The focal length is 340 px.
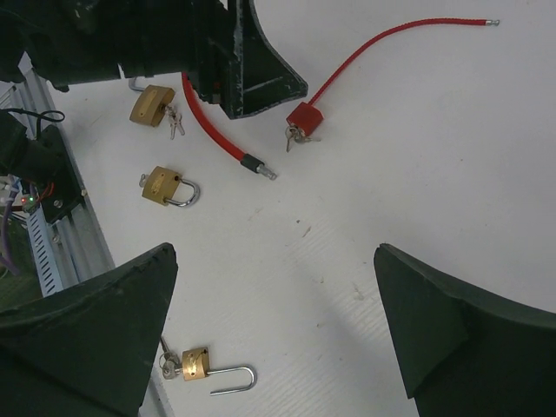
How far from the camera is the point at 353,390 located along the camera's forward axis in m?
0.30

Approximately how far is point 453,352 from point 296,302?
0.27 meters

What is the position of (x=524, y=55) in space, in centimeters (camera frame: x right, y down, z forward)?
(25.7, -16.3, 35.1)

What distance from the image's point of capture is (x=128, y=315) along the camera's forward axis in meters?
0.10

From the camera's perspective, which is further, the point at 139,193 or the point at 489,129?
the point at 139,193

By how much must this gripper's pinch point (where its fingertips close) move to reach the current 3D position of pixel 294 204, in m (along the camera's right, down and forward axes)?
(0.018, -0.025, 0.239)

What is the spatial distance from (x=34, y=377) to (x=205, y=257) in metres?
0.35

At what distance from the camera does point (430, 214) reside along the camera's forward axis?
1.089 ft

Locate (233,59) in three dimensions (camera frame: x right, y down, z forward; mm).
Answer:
(-34, -111, 247)

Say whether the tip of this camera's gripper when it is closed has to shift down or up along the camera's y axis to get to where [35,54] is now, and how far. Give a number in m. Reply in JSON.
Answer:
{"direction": "up", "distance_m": 0.121}

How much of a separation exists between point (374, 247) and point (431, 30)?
0.27m

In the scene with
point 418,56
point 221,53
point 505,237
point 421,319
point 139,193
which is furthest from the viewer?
point 139,193

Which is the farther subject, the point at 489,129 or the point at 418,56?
the point at 418,56

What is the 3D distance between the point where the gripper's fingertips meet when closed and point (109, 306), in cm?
7.4

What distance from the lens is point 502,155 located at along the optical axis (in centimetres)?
32.6

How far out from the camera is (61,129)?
1.980 feet

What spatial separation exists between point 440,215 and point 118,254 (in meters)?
0.40

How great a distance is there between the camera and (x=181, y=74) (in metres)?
0.54

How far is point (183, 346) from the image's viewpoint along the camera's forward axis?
0.38 meters

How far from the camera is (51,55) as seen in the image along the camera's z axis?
22.6 centimetres

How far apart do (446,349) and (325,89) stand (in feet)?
1.27

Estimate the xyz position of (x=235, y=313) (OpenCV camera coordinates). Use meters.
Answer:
(-0.048, 0.112, 0.370)

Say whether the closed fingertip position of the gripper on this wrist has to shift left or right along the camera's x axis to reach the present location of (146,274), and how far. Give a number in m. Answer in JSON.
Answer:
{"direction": "left", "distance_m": 0.044}

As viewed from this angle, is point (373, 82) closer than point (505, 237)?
No

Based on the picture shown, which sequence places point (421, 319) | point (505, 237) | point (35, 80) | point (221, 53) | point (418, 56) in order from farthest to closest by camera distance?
point (35, 80) → point (418, 56) → point (505, 237) → point (221, 53) → point (421, 319)

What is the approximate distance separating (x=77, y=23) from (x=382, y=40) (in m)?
0.35

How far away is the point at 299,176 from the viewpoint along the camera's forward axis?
398 millimetres
